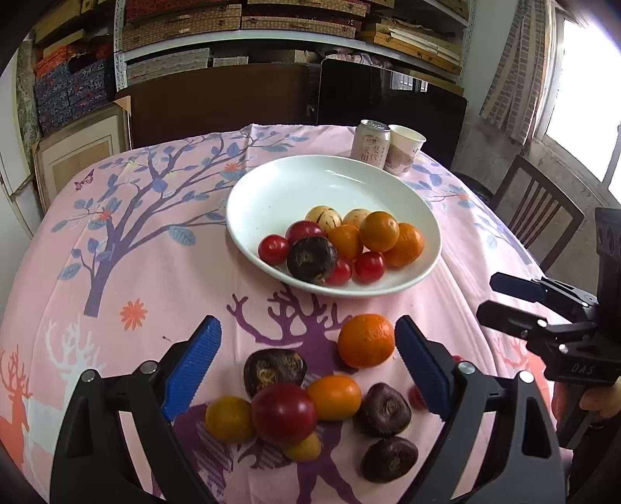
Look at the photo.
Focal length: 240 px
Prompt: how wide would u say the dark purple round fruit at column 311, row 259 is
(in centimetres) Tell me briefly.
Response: 4.0 centimetres wide.

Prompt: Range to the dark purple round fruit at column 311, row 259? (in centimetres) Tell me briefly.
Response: The dark purple round fruit at column 311, row 259 sits about 19.1 centimetres away.

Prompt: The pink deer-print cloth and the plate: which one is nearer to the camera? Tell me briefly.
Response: Looks like the pink deer-print cloth.

